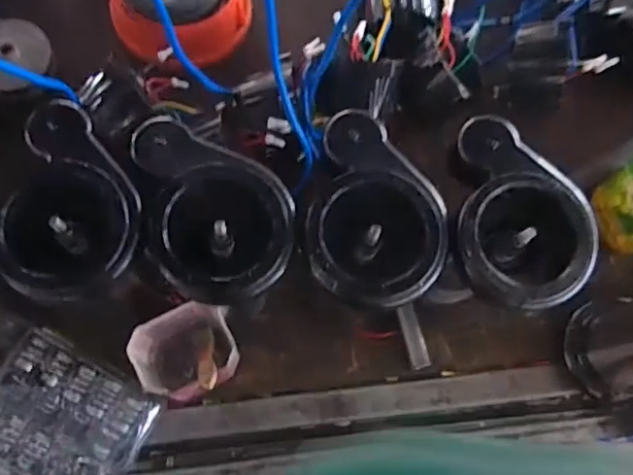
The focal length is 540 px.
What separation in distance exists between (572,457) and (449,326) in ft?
0.620

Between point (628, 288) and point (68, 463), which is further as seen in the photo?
point (628, 288)

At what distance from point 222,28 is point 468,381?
49.7 cm

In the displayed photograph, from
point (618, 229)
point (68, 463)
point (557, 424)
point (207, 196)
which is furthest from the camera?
point (618, 229)

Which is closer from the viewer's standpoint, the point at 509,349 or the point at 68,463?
the point at 68,463

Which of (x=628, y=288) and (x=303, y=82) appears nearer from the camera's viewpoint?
(x=303, y=82)

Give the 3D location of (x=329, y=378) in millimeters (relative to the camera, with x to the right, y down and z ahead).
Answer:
(14, 161, 595)

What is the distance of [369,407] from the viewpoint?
22.69 inches

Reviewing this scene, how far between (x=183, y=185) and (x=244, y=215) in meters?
0.055

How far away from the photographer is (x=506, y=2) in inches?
28.68

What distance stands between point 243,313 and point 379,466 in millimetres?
226

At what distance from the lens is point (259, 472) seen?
540 mm

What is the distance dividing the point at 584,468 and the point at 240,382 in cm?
38.2

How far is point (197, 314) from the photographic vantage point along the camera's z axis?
0.526m

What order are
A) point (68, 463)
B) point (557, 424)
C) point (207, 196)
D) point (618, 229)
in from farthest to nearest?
point (618, 229) > point (557, 424) > point (68, 463) > point (207, 196)

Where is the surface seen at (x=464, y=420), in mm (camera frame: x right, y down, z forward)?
(164, 204, 579)

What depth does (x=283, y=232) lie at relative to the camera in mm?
444

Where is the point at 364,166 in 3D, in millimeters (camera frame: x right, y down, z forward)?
(40, -56, 469)

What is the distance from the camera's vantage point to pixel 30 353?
546 mm

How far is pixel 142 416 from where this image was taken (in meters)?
0.538

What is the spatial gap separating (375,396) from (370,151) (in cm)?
27.1

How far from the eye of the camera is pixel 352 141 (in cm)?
47.4

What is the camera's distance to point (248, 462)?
54.3cm
